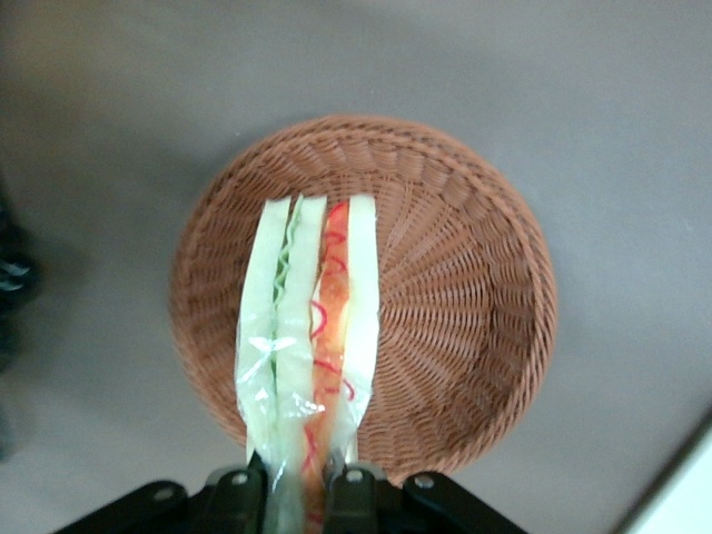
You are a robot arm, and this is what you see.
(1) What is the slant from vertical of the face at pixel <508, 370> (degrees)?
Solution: around 22°
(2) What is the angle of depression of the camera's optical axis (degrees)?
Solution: around 77°
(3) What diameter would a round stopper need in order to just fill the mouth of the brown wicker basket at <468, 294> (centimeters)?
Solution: around 26.5 centimetres
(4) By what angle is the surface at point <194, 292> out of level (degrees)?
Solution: around 56°
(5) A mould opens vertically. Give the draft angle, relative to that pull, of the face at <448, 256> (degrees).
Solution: around 85°
